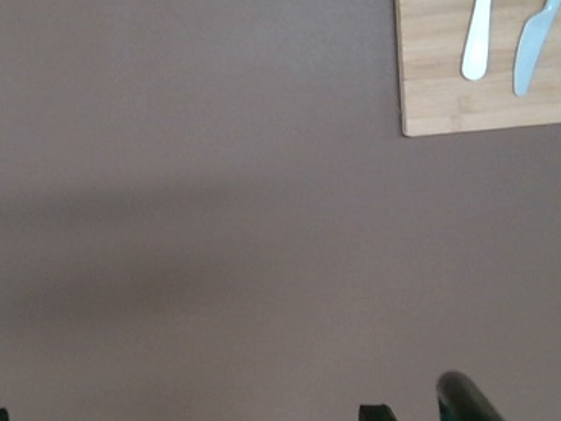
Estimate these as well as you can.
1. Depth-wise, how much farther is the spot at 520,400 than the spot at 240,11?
Roughly 3.5 inches.
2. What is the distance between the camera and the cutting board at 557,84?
23.3 inches or so.
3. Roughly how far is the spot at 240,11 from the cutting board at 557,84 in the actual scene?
That's roughly 12.4 inches.
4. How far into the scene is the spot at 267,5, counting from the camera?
22.7 inches from the camera.
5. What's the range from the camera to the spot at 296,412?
Around 25.9 inches.
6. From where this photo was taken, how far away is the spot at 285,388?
About 25.7 inches from the camera.
